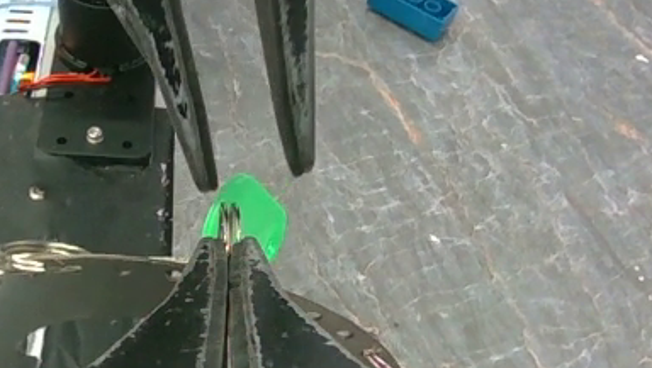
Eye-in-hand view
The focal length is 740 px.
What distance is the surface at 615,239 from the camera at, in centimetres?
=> Approximately 49.7 centimetres.
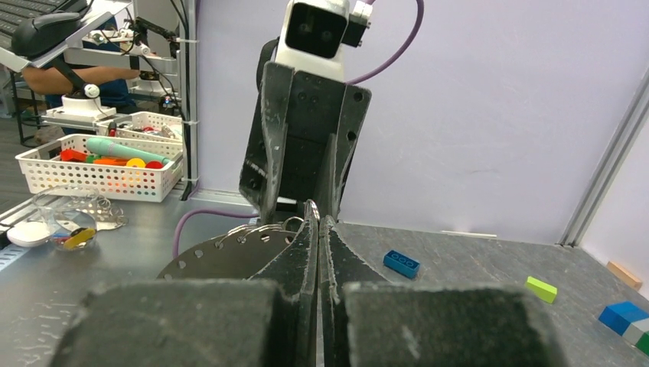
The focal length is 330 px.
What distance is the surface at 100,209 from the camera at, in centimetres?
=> Approximately 66.7 centimetres.
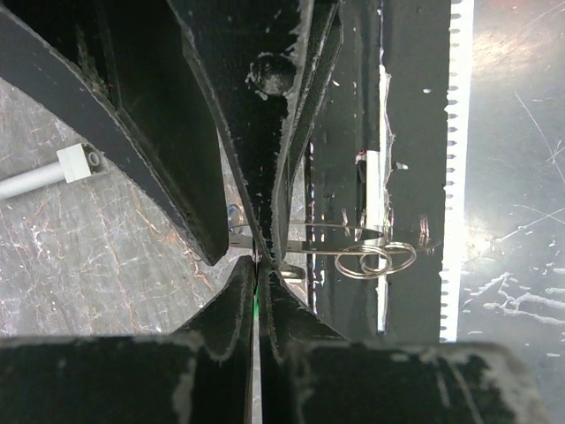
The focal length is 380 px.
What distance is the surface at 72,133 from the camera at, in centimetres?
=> Approximately 37.5 centimetres.
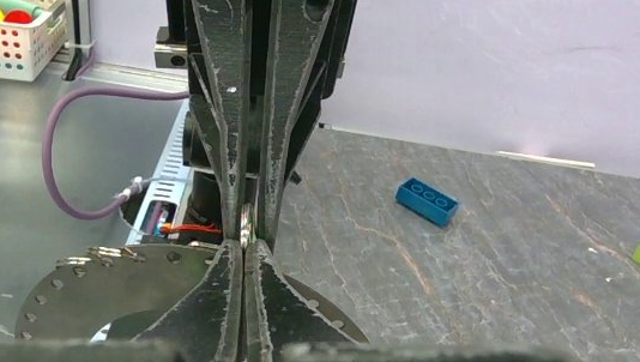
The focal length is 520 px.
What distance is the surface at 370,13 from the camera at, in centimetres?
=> Approximately 73.6 centimetres.
